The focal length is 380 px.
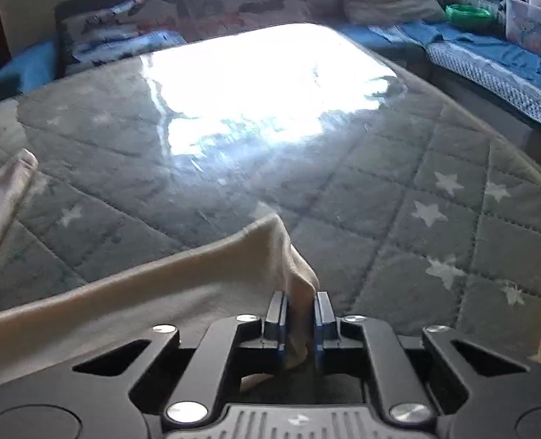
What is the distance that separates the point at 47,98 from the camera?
1.538 feet

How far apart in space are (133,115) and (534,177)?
382mm

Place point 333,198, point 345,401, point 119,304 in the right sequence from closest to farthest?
point 345,401
point 119,304
point 333,198

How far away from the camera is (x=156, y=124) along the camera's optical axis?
0.35 m

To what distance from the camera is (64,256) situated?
224 millimetres

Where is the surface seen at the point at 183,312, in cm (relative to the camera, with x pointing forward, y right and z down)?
(16.2, -3.9, 4.1)

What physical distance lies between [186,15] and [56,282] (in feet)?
6.11

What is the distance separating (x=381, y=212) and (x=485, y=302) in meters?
0.09

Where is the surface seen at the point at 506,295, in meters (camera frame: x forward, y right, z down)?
(0.171, 0.124, 0.042)

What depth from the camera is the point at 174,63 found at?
0.49 metres

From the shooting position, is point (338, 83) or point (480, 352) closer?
point (480, 352)

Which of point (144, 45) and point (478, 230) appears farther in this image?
point (144, 45)

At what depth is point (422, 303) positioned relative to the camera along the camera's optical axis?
0.18 metres

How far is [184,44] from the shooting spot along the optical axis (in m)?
1.64

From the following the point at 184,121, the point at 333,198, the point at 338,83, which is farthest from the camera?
the point at 338,83

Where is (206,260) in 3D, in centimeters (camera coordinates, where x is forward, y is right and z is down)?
(17.5, -3.0, 1.9)

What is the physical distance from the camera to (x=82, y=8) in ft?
5.28

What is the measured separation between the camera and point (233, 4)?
1.70 meters

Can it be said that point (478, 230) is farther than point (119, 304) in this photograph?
Yes

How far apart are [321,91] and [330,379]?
0.989 ft

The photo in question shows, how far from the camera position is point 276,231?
184 mm

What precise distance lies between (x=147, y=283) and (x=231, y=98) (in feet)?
0.83

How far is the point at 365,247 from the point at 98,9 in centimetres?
203.7
